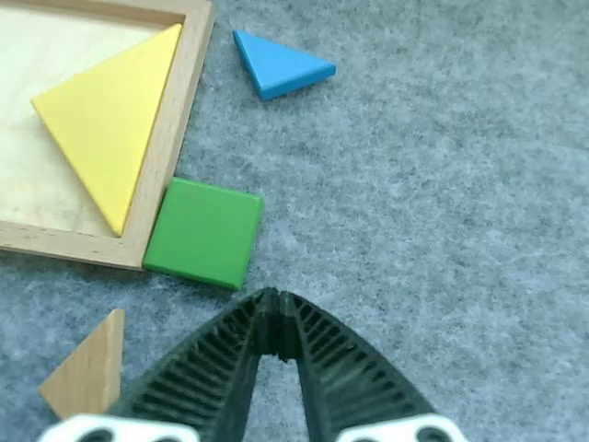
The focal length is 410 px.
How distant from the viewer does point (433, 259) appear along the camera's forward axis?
0.161 m

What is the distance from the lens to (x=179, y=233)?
0.150 metres

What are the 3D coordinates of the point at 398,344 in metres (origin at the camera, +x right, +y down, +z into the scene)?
(0.034, 0.045, 0.151)

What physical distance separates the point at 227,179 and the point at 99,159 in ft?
0.156

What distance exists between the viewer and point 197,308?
0.496 ft

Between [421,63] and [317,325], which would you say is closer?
[317,325]

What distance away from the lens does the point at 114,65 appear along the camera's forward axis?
170 millimetres

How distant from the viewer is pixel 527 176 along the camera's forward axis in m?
0.173

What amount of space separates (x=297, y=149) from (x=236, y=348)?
97 mm

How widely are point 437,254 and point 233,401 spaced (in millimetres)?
105

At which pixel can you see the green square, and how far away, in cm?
(204, 231), 15.1 cm

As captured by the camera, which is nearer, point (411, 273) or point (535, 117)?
point (411, 273)

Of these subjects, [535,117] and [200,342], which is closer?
[200,342]

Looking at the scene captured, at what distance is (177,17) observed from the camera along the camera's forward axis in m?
0.182

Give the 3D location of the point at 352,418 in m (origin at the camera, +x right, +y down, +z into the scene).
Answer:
(0.009, 0.036, 0.076)

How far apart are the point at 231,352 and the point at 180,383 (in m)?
0.013

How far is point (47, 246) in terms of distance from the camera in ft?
0.482

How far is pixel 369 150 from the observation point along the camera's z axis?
17.5cm
